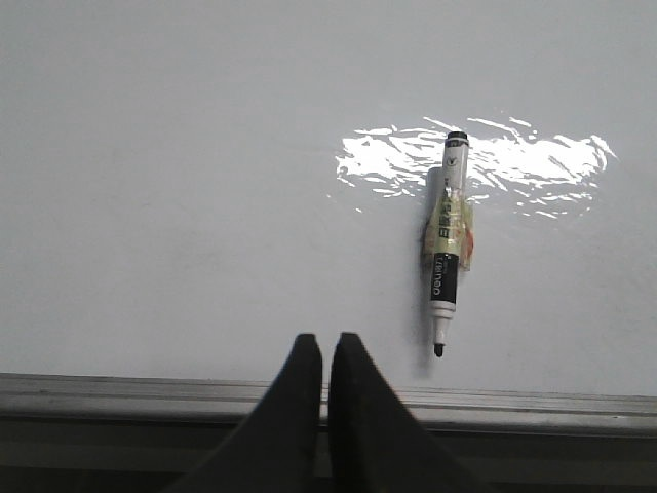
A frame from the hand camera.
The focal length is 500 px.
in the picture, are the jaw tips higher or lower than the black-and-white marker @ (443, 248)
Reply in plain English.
In the picture, the jaw tips appear lower than the black-and-white marker @ (443, 248).
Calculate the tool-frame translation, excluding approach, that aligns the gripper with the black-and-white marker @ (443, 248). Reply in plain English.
Go 6.9 cm to the right and 4.2 cm down.
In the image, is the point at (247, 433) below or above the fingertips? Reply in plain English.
The point at (247, 433) appears below the fingertips in the image.
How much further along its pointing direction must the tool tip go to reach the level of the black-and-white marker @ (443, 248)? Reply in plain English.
Approximately 16.9 cm.
